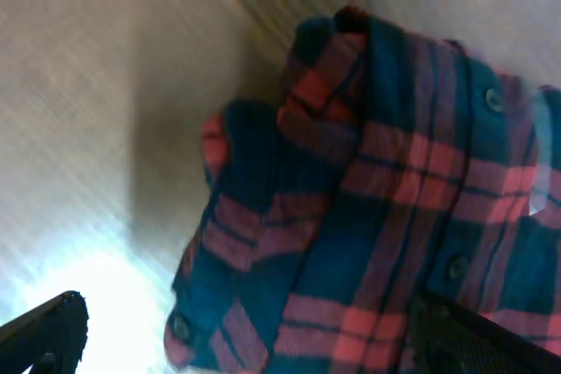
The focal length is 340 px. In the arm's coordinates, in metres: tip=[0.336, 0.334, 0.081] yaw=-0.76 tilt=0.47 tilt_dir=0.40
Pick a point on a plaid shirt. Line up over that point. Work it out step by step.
Plaid shirt: pixel (391, 181)
Where the gripper would land: (204, 243)
Offset right in the picture ≈ 0.058 m
Offset up in the picture ≈ 0.036 m
Picture right, in the arm's axes = (cos(yaw), sin(yaw)) = (cos(-0.76), sin(-0.76)) = (0.725, -0.689)
Picture up, in the arm's axes = (-sin(yaw), cos(yaw)) = (0.689, 0.725)
Move = offset right × picture right + offset up × picture up = 0.058 × (0.725, -0.689) + 0.036 × (0.689, 0.725) = (0.067, -0.014) m
New position = tip + move = (0.336, 0.334) + (0.067, -0.014) = (0.403, 0.320) m
Distance to move = √(0.067² + (-0.014)²) = 0.068 m
Lined up to begin with (within 0.02 m)? 0.068 ≥ 0.02, so no
